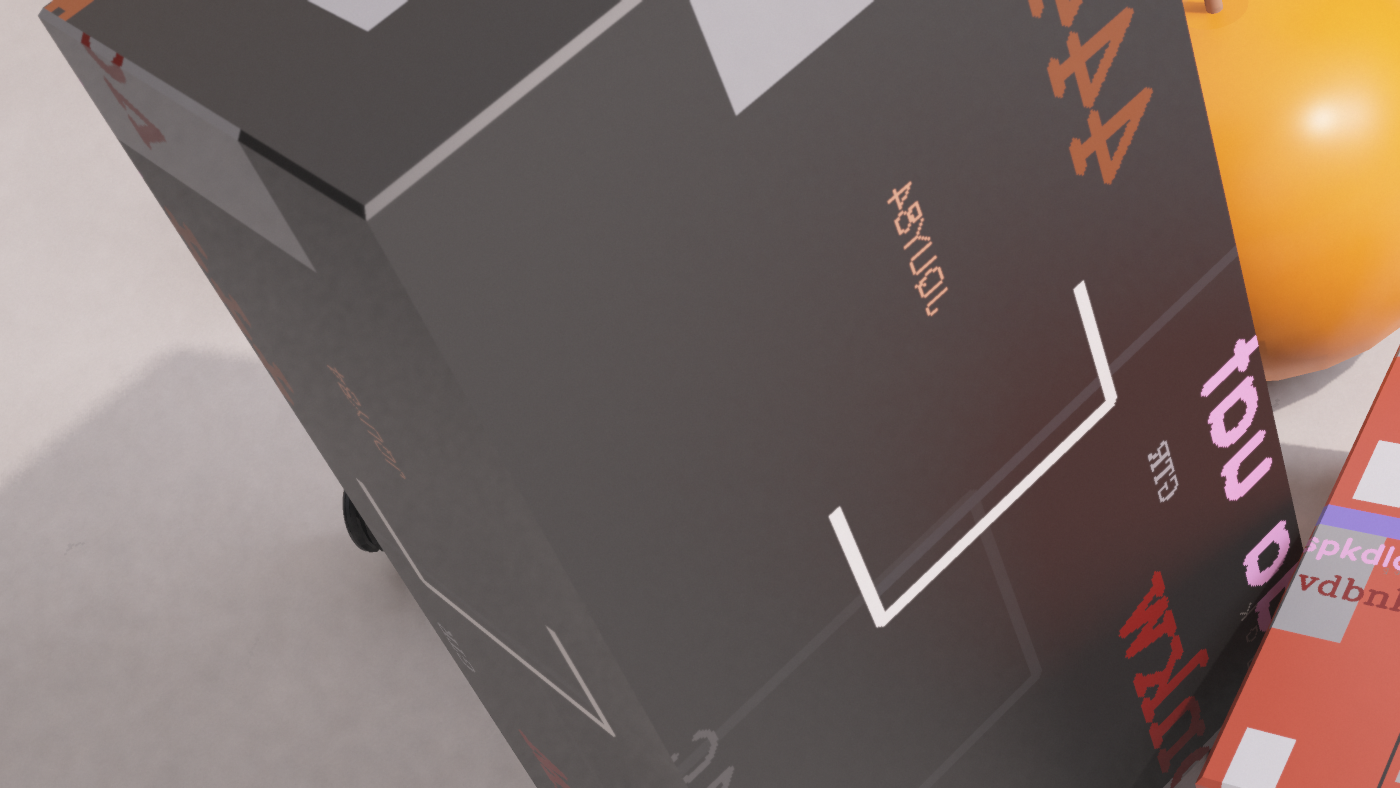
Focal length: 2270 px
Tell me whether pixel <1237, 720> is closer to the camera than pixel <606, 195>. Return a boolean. False
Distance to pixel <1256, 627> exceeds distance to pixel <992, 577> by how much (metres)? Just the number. 0.04
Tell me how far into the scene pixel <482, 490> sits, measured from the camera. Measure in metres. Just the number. 0.23
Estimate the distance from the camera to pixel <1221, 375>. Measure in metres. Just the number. 0.29
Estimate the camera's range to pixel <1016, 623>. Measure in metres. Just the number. 0.28
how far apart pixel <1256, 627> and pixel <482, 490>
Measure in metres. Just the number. 0.13
